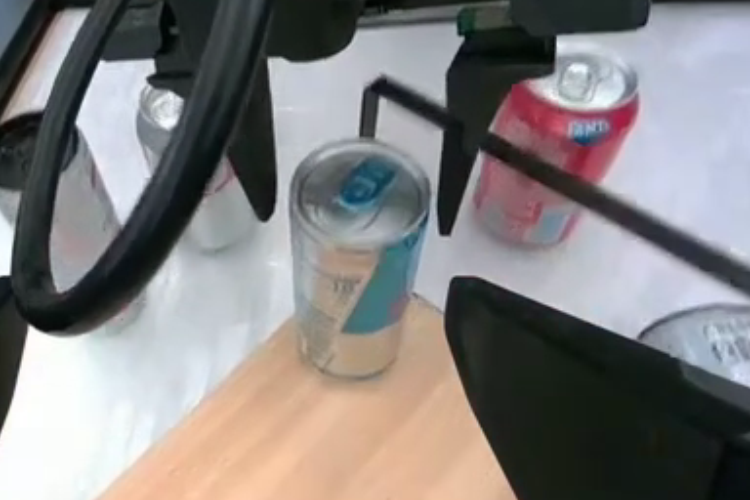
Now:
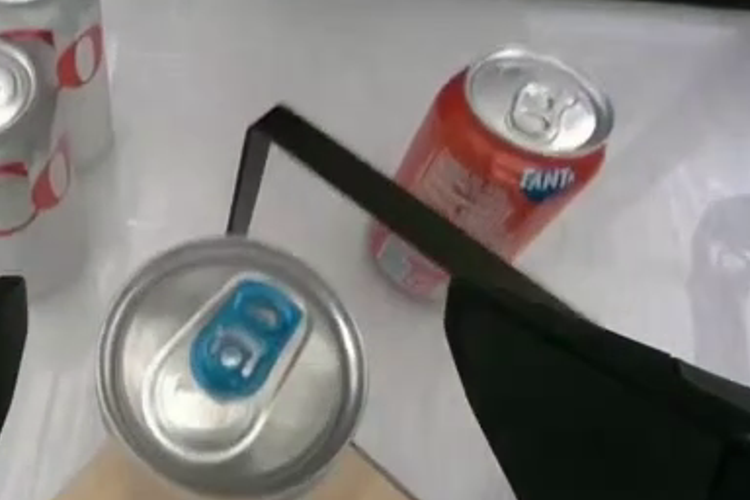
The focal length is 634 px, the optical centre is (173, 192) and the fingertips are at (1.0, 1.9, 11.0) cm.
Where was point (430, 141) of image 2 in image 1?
[504, 114]
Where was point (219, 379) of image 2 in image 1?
[353, 198]
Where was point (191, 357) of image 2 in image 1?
[339, 191]
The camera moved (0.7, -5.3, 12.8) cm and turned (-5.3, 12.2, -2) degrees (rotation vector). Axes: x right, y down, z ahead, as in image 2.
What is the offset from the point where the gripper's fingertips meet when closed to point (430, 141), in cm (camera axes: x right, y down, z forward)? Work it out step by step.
Match in image 1: (504, 114)
Lens distortion: small
Corrected for the turn = (504, 114) rotated by (5.3, -12.2, 2) degrees = (354, 71)
Disparity in x = 354 - 430 = -76 px
Pixels from centre = 354 - 173 = 181 px
Depth = (focal length · move right - pixels from centre · move ahead) / disparity = (634 · 0.7 - 181 · 12.8) / (-76) = (443.8 - 2316.8) / (-76) = -1873 / (-76) = 24.6 cm
Right of the camera = (x - centre x) · depth / focal length = (430 - 173) · 24.6 / 634 = 10.0 cm
Down from the camera = (y - centre y) · depth / focal length = (141 - 192) · 24.6 / 634 = -2.0 cm
Offset = (right, down, depth) - fingertips = (10.0, -2.0, 24.6) - (1.0, 1.9, 11.0) = (9.0, -3.9, 13.6) cm
Is that point where the fingertips would close? no
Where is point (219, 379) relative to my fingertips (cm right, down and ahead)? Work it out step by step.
Match in image 1: (353, 198)
Lens distortion: small
Corrected for the turn = (353, 198) rotated by (5.3, -12.2, 2) degrees = (214, 144)
Disparity in y = 144 - 379 = -235 px
Pixels from centre = 144 - 192 = -48 px
Depth = (focal length · move down - pixels from centre · move ahead) / disparity = (634 · (-5.3) - (-48) · 12.8) / (-235) = (-3360.2 - (-614.4)) / (-235) = -2745.8 / (-235) = 11.7 cm
Right of the camera = (x - centre x) · depth / focal length = (219 - 173) · 11.7 / 634 = 0.8 cm
Down from the camera = (y - centre y) · depth / focal length = (379 - 192) · 11.7 / 634 = 3.5 cm
Offset = (right, down, depth) - fingertips = (0.8, 3.5, 11.7) - (1.0, 1.9, 11.0) = (-0.2, 1.6, 0.7) cm
Is that point where the fingertips would close? maybe
